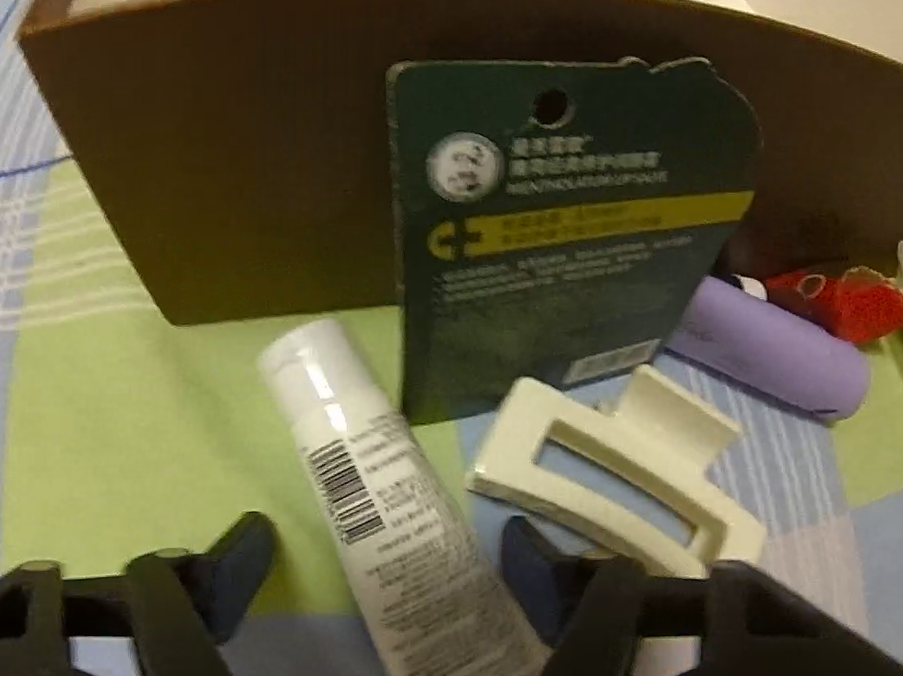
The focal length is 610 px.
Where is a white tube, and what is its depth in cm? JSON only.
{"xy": [443, 623], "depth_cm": 14.3}
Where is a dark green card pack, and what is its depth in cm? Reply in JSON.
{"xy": [565, 203], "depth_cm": 11.9}
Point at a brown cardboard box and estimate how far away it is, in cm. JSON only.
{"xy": [221, 114], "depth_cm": 10.8}
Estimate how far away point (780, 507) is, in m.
0.174
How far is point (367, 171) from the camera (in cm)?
13.1
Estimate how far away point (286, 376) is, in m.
0.157
